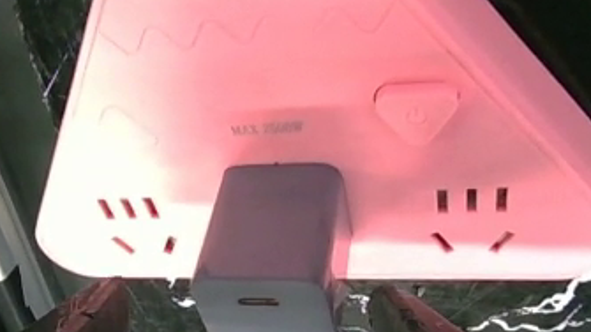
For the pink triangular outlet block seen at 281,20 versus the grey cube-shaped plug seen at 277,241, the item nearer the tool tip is the grey cube-shaped plug.
